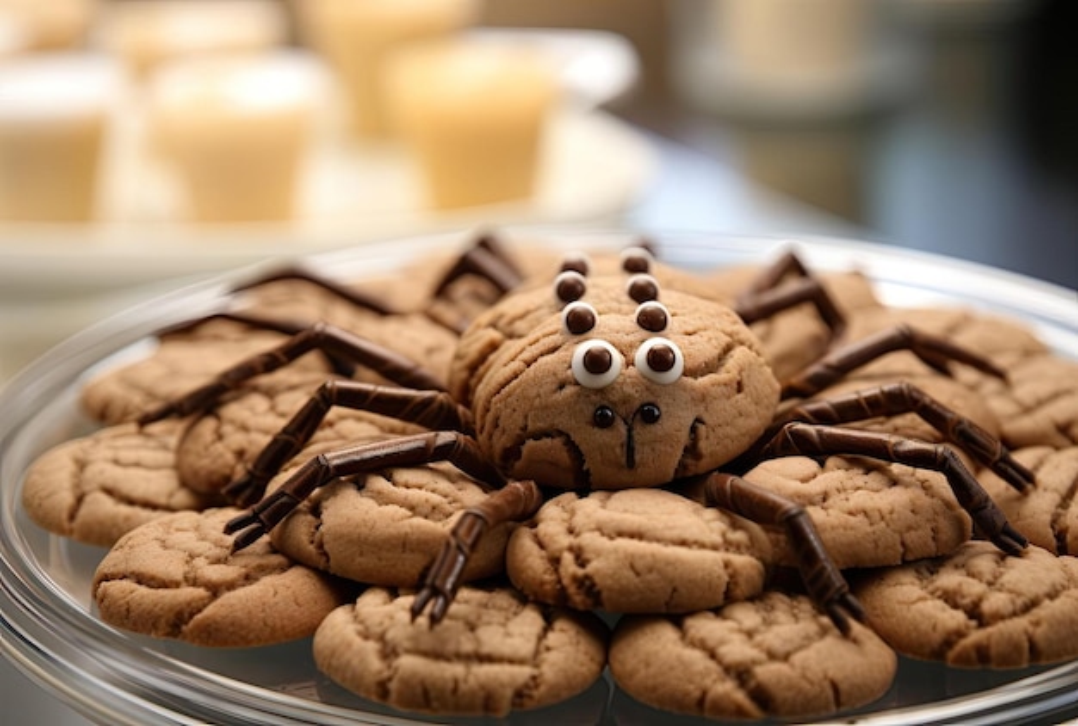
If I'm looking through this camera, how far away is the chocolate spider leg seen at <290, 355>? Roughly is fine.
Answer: 0.57 meters
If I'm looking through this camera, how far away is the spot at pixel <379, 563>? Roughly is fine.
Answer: 0.50 meters
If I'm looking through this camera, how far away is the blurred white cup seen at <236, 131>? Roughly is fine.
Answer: 0.99 meters
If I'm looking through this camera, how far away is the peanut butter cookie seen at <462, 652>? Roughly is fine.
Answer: 0.48 meters
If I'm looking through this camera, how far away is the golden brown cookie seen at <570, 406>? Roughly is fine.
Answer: 0.51 meters
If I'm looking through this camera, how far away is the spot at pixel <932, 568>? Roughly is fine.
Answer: 0.51 meters
